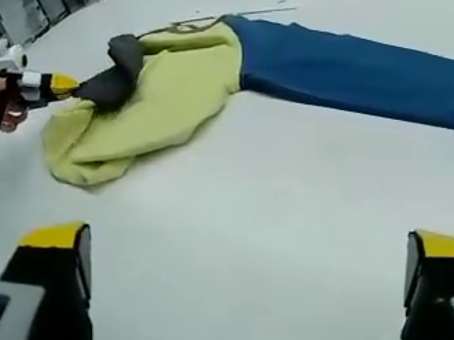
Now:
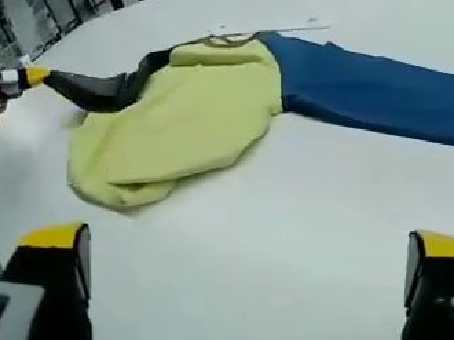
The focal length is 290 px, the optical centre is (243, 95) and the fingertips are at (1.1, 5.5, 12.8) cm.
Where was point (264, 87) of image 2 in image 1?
[226, 67]
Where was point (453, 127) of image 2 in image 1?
[418, 104]
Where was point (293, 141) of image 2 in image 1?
[248, 118]
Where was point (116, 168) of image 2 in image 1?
[81, 148]
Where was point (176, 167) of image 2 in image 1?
[134, 145]
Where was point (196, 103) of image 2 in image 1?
[160, 86]
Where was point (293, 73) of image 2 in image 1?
[255, 53]
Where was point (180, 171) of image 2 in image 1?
[138, 148]
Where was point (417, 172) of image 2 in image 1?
[375, 150]
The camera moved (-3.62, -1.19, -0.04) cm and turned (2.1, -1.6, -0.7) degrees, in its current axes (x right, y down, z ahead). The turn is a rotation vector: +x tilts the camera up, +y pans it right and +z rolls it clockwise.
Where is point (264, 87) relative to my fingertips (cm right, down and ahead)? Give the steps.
Match in image 1: (226, 67)
Lens distortion: small
With the camera's turn undone = (226, 67) rotated by (-2.1, 1.6, 0.7) degrees = (234, 78)
Shift in x = 234 - 264 = -30 px
Pixels from centre = 234 - 243 = -9 px
Depth = (focal length × move right - pixels from centre × move ahead) / shift = (290 × (-3.62) - (-9) × (-0.04)) / (-30) = (-1049.8 - 0.36) / (-30) = -1050.16 / (-30) = 35.0 cm
Right of the camera = (x - centre x) × depth / focal length = (264 - 243) × 35.0 / 290 = 2.5 cm
Down from the camera = (y - centre y) × depth / focal length = (87 - 95) × 35.0 / 290 = -1.0 cm
Offset = (right, down, depth) - fingertips = (2.5, -1.0, 35.0) - (1.1, 5.5, 12.8) = (1.4, -6.5, 22.2) cm
Would closing now pinch that exact spot? no
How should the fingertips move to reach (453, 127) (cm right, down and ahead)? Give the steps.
Match in image 1: (418, 104)
Lens distortion: too large to triangulate
Depth by eye ≈ 21.8 cm
Right of the camera ≈ 19.5 cm
Down from the camera ≈ 2.9 cm
Offset = (right, down, depth) - fingertips = (19.5, 2.9, 21.8) - (1.1, 5.5, 12.8) = (18.4, -2.6, 9.0) cm
Would closing now pinch that exact spot? no
